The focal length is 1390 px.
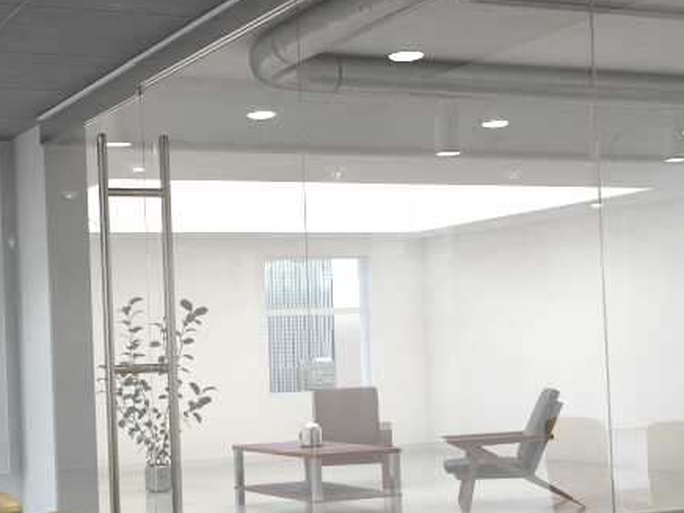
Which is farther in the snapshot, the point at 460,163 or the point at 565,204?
the point at 460,163

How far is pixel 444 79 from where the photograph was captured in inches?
202

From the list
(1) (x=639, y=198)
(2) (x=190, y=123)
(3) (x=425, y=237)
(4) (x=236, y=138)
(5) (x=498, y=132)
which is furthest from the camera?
(2) (x=190, y=123)

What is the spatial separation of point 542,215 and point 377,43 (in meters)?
1.29

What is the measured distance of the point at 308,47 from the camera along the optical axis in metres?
6.10

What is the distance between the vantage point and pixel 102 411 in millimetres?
8614

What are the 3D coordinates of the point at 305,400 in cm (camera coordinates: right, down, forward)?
(-16, 64, 614)

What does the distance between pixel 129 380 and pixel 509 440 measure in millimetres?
3848

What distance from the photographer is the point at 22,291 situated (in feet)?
33.9

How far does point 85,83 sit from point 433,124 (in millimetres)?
3927

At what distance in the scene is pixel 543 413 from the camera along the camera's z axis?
4615mm

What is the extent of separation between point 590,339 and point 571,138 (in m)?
0.64

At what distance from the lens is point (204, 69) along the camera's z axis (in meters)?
7.12

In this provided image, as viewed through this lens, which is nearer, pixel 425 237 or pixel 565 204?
pixel 565 204

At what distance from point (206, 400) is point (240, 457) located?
49 cm

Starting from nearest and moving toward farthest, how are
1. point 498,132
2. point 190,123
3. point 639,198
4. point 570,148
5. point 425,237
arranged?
point 639,198 < point 570,148 < point 498,132 < point 425,237 < point 190,123

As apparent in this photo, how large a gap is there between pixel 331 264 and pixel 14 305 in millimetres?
5233

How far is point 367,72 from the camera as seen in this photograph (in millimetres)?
5636

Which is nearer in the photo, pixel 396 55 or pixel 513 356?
pixel 513 356

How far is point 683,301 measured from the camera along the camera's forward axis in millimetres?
4039

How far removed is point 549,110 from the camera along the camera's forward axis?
4588 millimetres

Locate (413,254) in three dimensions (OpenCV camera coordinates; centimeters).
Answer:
(27, 0, 533)

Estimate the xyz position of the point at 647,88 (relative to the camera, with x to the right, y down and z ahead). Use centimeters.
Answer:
(89, -49, 418)
